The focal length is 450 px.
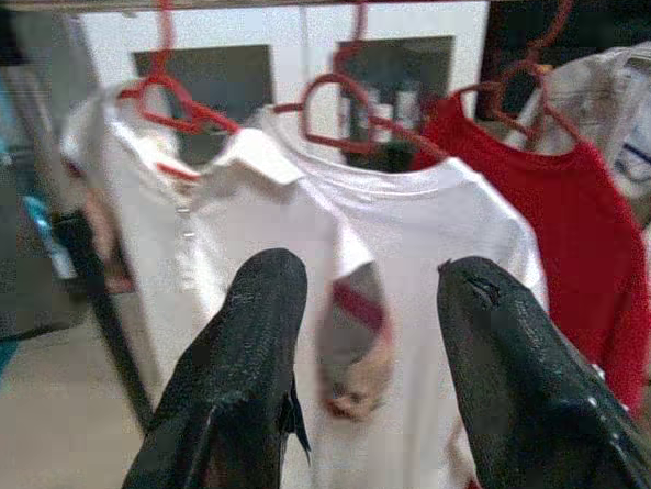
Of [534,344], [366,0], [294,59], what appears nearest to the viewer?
[534,344]

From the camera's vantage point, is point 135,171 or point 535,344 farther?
point 135,171

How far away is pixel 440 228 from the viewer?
0.392 metres

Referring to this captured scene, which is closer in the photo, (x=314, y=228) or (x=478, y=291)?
(x=478, y=291)

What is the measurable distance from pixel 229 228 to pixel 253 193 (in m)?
0.042

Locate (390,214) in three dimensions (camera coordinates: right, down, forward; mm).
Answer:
(57, -26, 392)

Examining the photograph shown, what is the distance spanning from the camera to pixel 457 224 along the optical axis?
389 mm

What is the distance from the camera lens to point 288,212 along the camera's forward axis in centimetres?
36.8

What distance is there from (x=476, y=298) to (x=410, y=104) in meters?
0.994

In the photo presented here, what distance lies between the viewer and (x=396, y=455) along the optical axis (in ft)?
1.604

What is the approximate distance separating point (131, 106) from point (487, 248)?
1.108 ft

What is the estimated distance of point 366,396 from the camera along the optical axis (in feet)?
1.388

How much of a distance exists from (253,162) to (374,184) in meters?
0.104

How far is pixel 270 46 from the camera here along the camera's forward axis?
0.813m

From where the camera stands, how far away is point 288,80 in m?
0.851

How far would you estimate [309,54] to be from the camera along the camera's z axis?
83.2 cm

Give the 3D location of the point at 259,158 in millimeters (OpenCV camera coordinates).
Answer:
(-53, -70, 364)

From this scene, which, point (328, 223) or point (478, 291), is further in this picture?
point (328, 223)

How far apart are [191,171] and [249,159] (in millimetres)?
77

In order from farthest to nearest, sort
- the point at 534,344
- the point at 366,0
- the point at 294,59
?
the point at 294,59 → the point at 366,0 → the point at 534,344

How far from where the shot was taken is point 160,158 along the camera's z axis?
401 millimetres

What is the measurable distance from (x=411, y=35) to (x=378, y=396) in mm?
708

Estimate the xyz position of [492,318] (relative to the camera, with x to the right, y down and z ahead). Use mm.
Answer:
(28, 12, 74)
